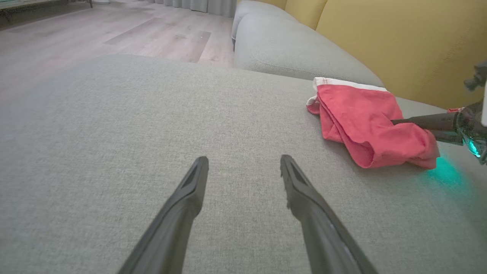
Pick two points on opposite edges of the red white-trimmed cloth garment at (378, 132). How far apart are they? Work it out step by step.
True size ≈ 18.6 cm
Edge pixels: (313, 81), (422, 166)
Apparent size = √((422 − 313)² + (166 − 81)²) = 138 px
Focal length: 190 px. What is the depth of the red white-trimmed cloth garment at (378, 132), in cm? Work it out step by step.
Distance = focal length × true size ÷ apparent size = 190 × 18.6 ÷ 138 = 25.6 cm
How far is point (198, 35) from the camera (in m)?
1.988
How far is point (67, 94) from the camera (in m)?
0.252
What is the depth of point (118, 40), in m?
1.459
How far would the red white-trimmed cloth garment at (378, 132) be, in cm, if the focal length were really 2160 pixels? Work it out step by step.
Distance = focal length × true size ÷ apparent size = 2160 × 18.6 ÷ 138 = 291.1 cm
